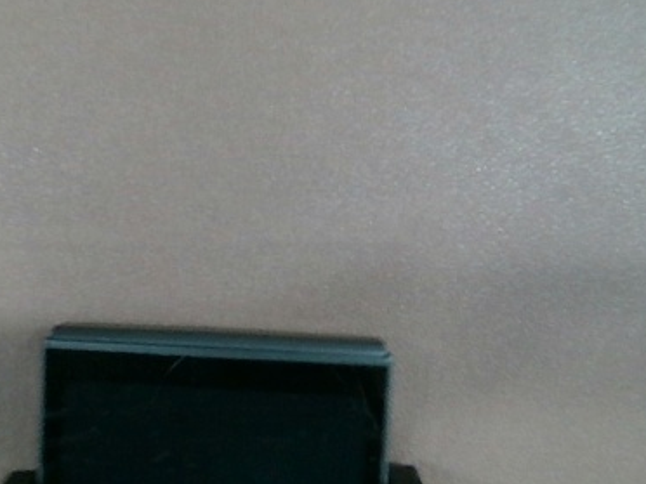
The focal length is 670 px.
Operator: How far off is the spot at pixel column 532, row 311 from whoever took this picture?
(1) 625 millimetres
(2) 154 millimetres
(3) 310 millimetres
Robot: (2) 154 millimetres
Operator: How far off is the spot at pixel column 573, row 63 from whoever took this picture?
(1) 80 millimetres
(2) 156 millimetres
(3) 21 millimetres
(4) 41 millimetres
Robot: (2) 156 millimetres
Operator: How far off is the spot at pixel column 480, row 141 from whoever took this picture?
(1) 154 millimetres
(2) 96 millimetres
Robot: (1) 154 millimetres
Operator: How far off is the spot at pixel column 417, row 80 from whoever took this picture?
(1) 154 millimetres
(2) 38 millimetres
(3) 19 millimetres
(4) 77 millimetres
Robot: (1) 154 millimetres
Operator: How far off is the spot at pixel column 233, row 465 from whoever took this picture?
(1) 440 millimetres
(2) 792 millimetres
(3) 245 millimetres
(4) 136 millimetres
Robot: (4) 136 millimetres
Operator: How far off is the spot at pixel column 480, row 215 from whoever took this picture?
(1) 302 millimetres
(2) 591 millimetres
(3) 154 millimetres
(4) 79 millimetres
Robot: (3) 154 millimetres
